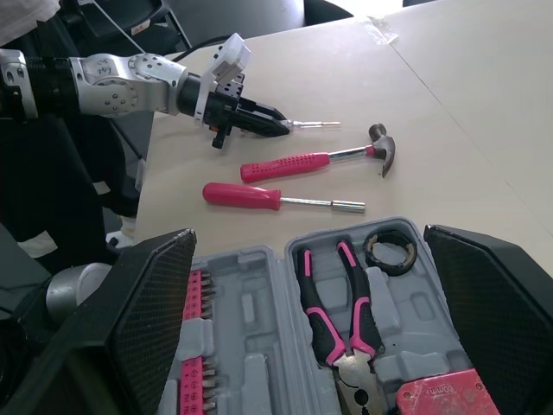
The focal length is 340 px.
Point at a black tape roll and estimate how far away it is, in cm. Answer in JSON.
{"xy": [389, 237], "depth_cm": 30.1}
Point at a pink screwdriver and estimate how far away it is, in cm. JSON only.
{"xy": [218, 194], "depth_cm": 37.7}
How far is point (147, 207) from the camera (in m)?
0.412
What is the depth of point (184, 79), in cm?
41.6
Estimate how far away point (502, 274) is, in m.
0.067
